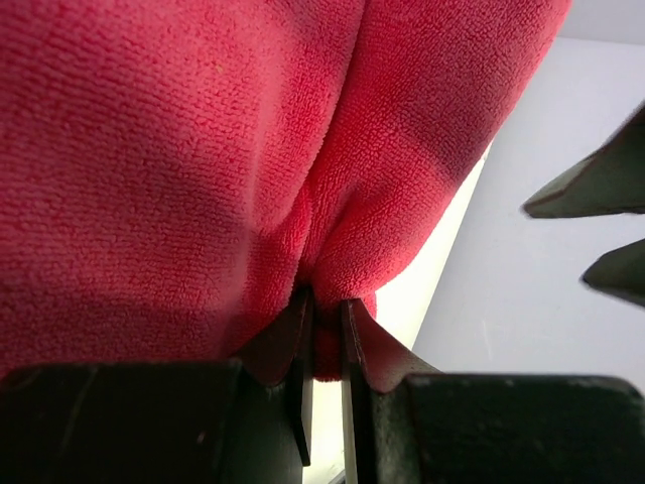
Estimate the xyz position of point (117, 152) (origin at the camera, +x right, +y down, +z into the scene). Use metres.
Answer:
(-0.035, -0.016, 0.065)

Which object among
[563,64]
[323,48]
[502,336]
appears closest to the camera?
[323,48]

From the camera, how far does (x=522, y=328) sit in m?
0.58

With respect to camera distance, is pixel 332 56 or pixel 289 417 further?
pixel 332 56

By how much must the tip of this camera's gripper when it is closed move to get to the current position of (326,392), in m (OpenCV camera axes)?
(-0.002, 0.081, 0.122)

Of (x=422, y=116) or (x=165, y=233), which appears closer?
(x=165, y=233)

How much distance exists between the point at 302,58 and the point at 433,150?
4.8 centimetres

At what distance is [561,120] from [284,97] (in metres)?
0.68

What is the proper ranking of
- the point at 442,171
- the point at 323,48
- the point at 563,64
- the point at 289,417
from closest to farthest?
the point at 289,417
the point at 323,48
the point at 442,171
the point at 563,64

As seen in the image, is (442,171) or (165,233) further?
(442,171)

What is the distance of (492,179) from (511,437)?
2.217ft

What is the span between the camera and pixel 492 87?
0.388 feet

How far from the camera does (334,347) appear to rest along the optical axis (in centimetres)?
13.8

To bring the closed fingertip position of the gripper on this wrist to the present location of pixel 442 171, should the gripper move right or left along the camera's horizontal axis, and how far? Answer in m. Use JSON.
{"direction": "right", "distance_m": 0.037}

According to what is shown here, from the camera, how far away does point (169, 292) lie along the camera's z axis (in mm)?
86

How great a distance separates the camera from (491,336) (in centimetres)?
59.5

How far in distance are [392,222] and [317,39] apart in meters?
0.06

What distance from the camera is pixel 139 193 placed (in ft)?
0.24

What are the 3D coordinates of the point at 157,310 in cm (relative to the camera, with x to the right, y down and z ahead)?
(-3.7, 1.3, 8.6)

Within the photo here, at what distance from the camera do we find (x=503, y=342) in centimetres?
58.8

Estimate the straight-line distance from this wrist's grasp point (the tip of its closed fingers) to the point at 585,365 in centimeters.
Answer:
55.6

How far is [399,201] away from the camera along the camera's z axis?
0.12 metres

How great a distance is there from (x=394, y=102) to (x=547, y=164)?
24.02 inches

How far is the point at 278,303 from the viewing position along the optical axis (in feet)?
0.41

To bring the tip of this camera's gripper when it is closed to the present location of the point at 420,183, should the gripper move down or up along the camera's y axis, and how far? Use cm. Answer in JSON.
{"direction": "up", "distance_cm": 3.8}

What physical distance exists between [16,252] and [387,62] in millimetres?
102

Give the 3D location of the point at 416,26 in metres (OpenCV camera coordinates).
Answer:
(0.025, -0.063, 0.112)
